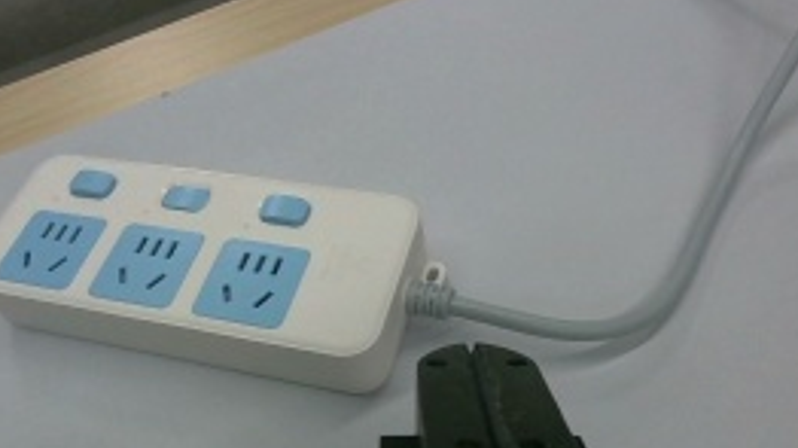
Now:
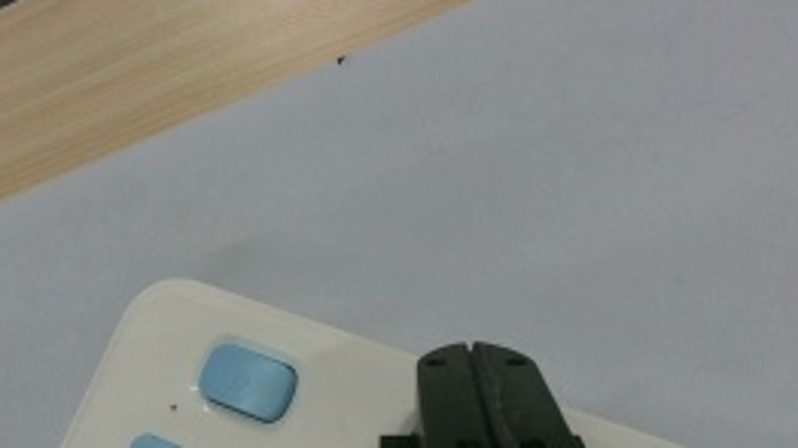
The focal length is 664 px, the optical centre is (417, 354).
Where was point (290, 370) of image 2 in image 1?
[115, 177]
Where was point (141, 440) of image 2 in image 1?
[40, 211]
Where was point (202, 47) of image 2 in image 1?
[97, 106]
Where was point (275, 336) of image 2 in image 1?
[110, 168]
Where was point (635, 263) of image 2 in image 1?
[305, 160]
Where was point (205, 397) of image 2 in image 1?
[73, 193]
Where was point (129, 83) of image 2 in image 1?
[51, 126]
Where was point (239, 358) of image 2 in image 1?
[91, 175]
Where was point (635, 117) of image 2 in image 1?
[312, 104]
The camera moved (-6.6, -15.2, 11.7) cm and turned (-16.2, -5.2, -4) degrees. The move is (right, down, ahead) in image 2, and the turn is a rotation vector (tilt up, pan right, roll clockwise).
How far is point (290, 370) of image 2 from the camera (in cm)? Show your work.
Match in image 1: (115, 177)
Lens distortion: small
Corrected for the turn = (115, 177) rotated by (16.2, 5.2, 4) degrees = (173, -57)
Disparity in y = -57 - 370 = -427 px
Pixels from centre = -57 - 354 = -411 px
Depth = (focal length * move down - pixels from centre * move ahead) / disparity = (664 * (-15.2) - (-411) * 11.7) / (-427) = (-10092.8 - (-4808.7)) / (-427) = -5284.1 / (-427) = 12.4 cm
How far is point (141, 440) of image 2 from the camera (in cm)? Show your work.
Match in image 1: (40, 211)
Lens distortion: small
Corrected for the turn = (40, 211) rotated by (16.2, 5.2, 4) degrees = (97, -19)
Disparity in y = -19 - 440 = -459 px
Pixels from centre = -19 - 354 = -373 px
Depth = (focal length * move down - pixels from centre * move ahead) / disparity = (664 * (-15.2) - (-373) * 11.7) / (-459) = (-10092.8 - (-4364.1)) / (-459) = -5728.7 / (-459) = 12.5 cm
